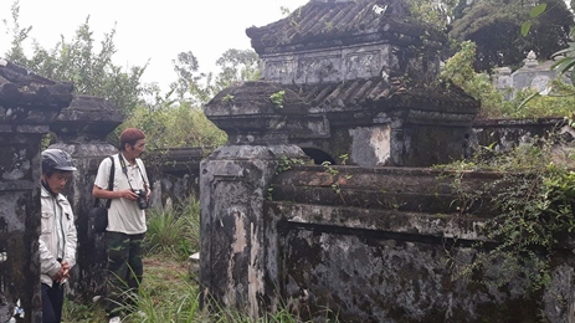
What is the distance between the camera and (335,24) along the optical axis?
27.0 ft

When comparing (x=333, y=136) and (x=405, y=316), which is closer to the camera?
(x=405, y=316)

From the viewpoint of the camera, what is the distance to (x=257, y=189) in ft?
14.4

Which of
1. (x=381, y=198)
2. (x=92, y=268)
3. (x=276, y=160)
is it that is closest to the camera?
(x=381, y=198)

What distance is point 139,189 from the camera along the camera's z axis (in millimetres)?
5533

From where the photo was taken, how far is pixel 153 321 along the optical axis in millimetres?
3996

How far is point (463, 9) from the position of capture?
2739cm

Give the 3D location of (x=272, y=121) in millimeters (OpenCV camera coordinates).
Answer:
(-114, -304, 4640)

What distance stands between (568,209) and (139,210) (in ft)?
12.0

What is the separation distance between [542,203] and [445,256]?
62 centimetres

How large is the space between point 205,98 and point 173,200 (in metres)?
3.69

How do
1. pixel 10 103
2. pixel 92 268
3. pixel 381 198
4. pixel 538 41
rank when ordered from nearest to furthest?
pixel 10 103 → pixel 381 198 → pixel 92 268 → pixel 538 41

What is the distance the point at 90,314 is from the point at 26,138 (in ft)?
8.46

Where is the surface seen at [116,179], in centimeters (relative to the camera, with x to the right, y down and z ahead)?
(-152, 16, 540)

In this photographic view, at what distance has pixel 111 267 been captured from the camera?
540cm

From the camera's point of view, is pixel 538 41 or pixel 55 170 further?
pixel 538 41

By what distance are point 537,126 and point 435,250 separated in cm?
621

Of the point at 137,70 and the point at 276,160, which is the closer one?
the point at 276,160

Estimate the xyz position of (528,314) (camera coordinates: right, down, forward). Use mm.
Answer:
(1242, 792, 3268)

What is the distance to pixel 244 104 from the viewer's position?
463 cm

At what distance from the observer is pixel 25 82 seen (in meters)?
3.36

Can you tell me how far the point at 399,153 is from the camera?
283 inches

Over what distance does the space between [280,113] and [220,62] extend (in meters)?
46.1
